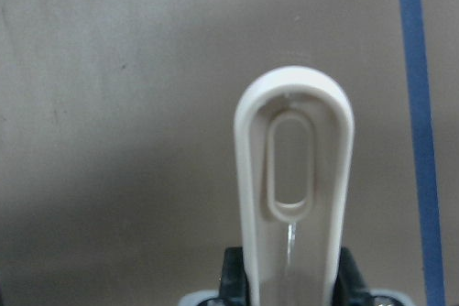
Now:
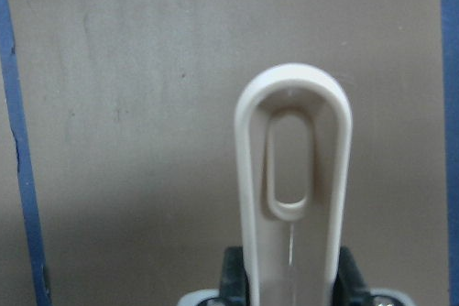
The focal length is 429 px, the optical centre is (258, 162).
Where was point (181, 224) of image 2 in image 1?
[140, 228]
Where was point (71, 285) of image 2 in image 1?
[27, 303]
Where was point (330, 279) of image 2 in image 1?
moved
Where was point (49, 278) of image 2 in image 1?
[1, 298]
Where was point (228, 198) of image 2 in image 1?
[188, 196]
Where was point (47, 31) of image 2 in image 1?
out of view
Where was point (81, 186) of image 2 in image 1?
[23, 197]
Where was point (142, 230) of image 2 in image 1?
[98, 238]
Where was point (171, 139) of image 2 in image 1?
[118, 138]
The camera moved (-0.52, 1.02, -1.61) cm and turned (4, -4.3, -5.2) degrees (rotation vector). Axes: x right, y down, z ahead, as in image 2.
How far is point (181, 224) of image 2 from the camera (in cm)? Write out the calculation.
Match in image 1: (140, 228)
Lens distortion: small
With the camera's turn undone = (140, 228) rotated by (-4, 4.3, 5.2) degrees = (166, 248)
Shift in y = 248 - 224 = 24 px
Pixels from centre = 248 - 162 = 86 px
Depth = (focal length * move down - pixels from centre * move ahead) / shift = (429 * 1.02 - 86 * (-1.61)) / 24 = (437.58 - (-138.46)) / 24 = 576.04 / 24 = 24.0 cm
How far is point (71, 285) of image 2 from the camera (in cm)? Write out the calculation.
Match in image 1: (27, 303)
Lens distortion: small
With the camera's turn undone = (27, 303) rotated by (-4, 4.3, 5.2) degrees = (49, 311)
Shift in y = 311 - 285 = 26 px
Pixels from centre = 311 - 162 = 149 px
Depth = (focal length * move down - pixels from centre * move ahead) / shift = (429 * 1.02 - 149 * (-1.61)) / 26 = (437.58 - (-239.89)) / 26 = 677.47 / 26 = 26.1 cm
